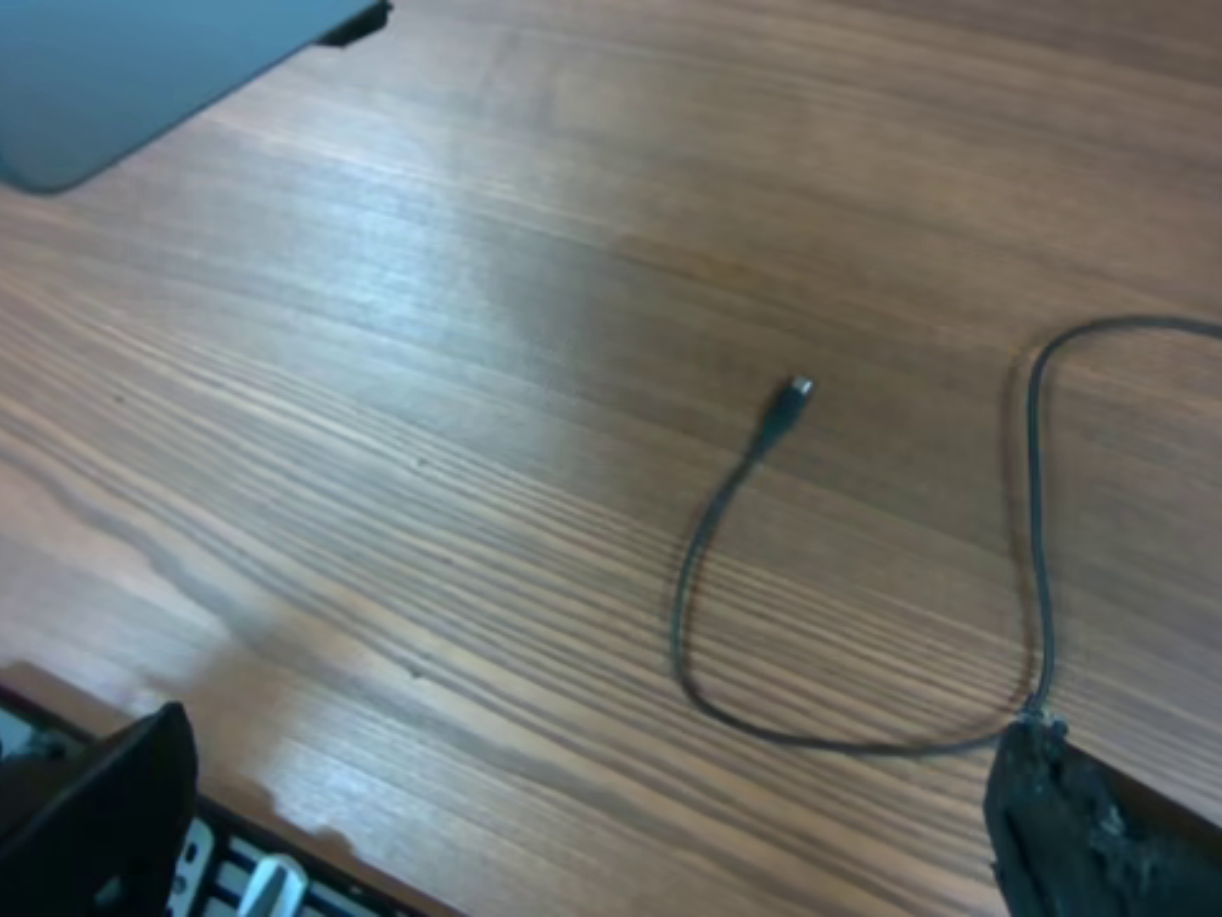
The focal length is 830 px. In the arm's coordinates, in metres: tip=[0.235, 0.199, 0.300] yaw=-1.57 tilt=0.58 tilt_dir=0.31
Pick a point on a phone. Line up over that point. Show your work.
Phone: pixel (54, 80)
Where the gripper would land: (723, 607)
Offset right in the image ≈ -0.059 m
Offset up in the image ≈ 0.078 m
Image right, in the arm's axes = (cos(yaw), sin(yaw)) = (cos(-1.57), sin(-1.57)) = (0.001, -1.000)
Image up, in the arm's axes = (-sin(yaw), cos(yaw)) = (1.000, 0.001)
Move = offset right × image right + offset up × image up = -0.059 × (0.001, -1.000) + 0.078 × (1.000, 0.001) = (0.078, 0.059) m
Target = tip + move = (0.235, 0.199) + (0.078, 0.059) = (0.313, 0.258) m
Distance to move = √(0.078² + 0.059²) = 0.098 m
Lined up already (within 0.02 m)? 0.098 ≥ 0.02, so no
